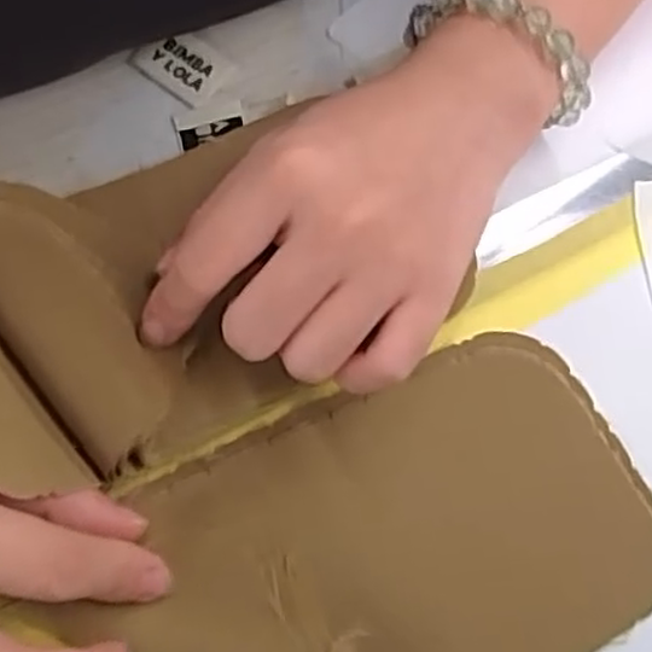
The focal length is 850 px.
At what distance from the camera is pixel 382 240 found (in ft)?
0.786

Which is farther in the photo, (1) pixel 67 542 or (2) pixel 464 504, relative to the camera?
(2) pixel 464 504

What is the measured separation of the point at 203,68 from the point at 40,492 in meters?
0.182

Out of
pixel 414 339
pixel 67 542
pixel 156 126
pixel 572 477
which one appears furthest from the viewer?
pixel 156 126

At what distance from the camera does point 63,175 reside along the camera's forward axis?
1.078 feet

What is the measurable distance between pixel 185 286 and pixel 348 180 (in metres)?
0.055

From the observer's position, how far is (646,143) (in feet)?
1.011

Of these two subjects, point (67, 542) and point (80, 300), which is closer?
point (67, 542)

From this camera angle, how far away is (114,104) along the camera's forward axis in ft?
1.102

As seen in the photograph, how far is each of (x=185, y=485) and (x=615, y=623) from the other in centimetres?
13.6

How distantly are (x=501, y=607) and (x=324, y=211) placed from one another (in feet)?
0.424

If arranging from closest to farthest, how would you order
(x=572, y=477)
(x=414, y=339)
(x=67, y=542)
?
(x=67, y=542) < (x=414, y=339) < (x=572, y=477)

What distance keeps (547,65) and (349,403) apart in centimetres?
12.9

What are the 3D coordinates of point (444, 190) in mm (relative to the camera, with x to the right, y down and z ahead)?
(36, -41, 253)

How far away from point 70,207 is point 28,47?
7.0 centimetres

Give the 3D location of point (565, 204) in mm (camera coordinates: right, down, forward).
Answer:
(86, -44, 303)

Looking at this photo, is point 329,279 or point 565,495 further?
point 565,495

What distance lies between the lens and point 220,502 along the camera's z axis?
0.870ft

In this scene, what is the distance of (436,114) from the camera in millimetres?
259

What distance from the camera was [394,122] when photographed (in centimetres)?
24.9

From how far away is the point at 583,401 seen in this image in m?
0.279

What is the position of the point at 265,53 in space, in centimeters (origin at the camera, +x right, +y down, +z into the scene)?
(-2.5, -11.2, 34.2)

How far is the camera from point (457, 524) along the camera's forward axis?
0.265 m
